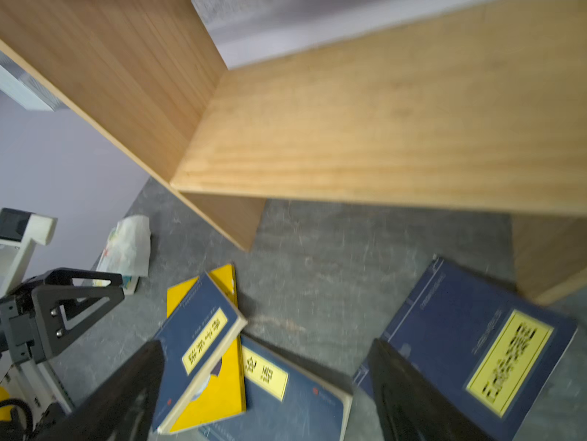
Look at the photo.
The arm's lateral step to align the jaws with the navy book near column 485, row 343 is 23.7 cm to the right.
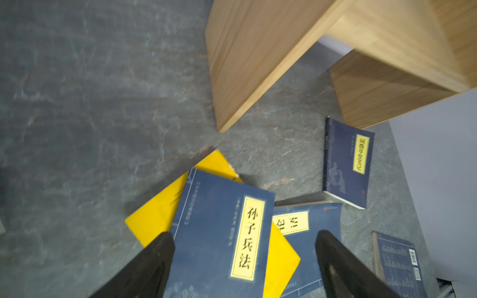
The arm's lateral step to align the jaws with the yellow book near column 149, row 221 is 10.7 cm to the left.
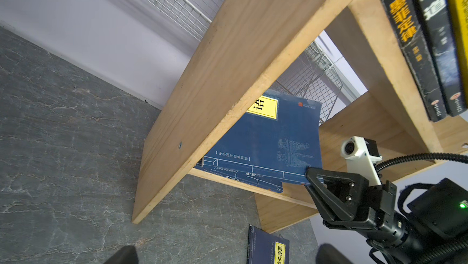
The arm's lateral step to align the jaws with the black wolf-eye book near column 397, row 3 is 12.0 cm to the right.
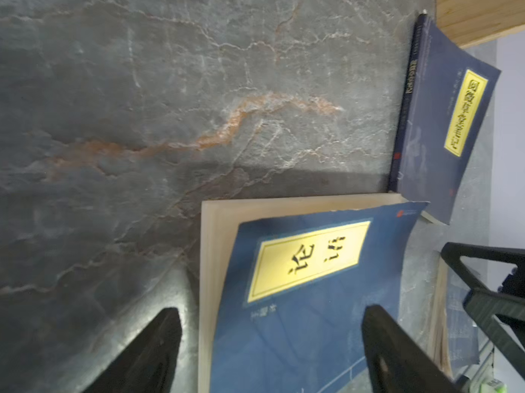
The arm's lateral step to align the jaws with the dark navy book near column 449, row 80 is 21.1 cm to the right.
